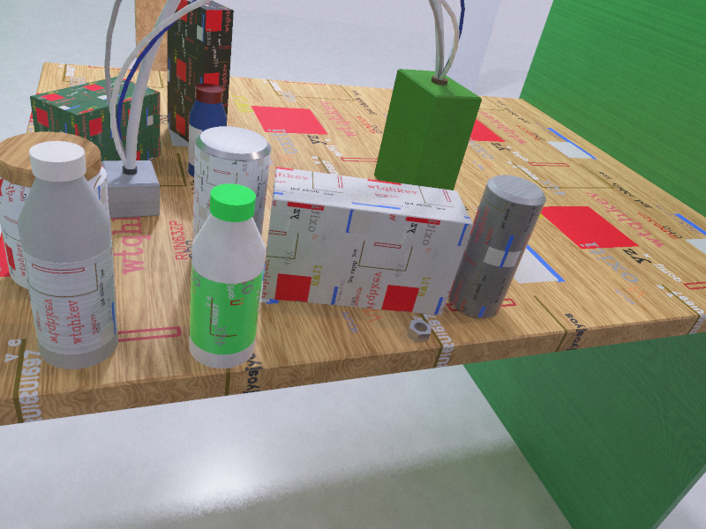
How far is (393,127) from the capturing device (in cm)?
72.1

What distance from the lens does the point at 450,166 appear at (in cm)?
69.9

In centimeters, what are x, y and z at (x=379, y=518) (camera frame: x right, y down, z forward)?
(5.2, 50.5, 111.8)

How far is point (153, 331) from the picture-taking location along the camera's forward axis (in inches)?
17.97

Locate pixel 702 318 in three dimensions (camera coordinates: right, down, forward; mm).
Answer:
(395, 61, 639)

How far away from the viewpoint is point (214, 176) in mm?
483

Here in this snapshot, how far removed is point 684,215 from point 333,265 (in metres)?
0.650

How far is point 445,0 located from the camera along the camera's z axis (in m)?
0.541

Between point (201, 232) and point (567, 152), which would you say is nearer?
point (201, 232)

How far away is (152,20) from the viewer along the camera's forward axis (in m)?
2.205

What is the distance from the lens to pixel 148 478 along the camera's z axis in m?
1.100

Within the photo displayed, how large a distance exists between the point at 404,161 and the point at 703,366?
60.2cm

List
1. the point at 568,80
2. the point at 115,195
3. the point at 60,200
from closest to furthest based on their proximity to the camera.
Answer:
the point at 60,200 → the point at 115,195 → the point at 568,80

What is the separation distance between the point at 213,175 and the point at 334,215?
111mm

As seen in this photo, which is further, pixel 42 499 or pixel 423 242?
pixel 42 499

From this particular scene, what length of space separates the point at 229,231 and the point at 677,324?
515mm

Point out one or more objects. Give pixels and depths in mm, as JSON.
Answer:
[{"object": "bottle", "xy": [68, 260], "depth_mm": 359}, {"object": "can", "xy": [496, 245], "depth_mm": 502}, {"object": "nut", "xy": [419, 331], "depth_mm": 519}]

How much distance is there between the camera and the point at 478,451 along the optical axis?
4.275 feet
